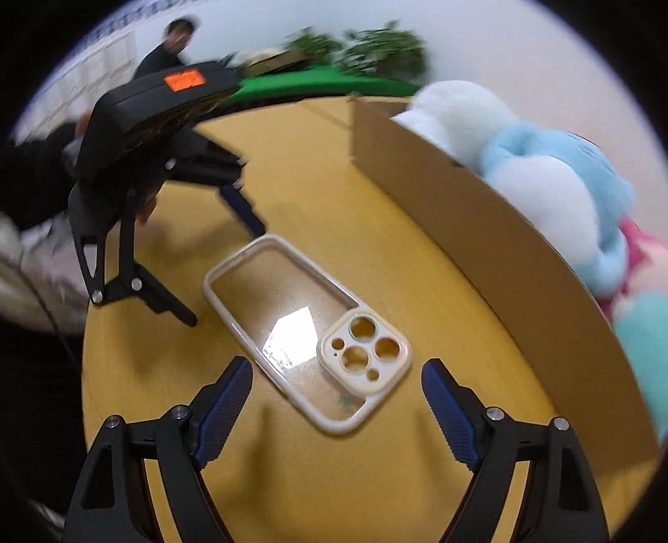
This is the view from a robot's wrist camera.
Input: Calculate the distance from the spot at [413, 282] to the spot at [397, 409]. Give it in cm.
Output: 10.8
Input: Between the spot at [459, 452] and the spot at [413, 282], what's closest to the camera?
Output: spot at [459, 452]
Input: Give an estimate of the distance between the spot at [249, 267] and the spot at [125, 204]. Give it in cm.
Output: 12.4
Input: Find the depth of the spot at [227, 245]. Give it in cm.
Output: 23.6
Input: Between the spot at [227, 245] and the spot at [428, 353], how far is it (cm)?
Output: 20.7
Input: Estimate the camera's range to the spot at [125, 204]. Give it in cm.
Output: 12.6
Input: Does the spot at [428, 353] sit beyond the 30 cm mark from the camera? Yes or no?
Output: No
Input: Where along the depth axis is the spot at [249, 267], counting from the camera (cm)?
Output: 21.9
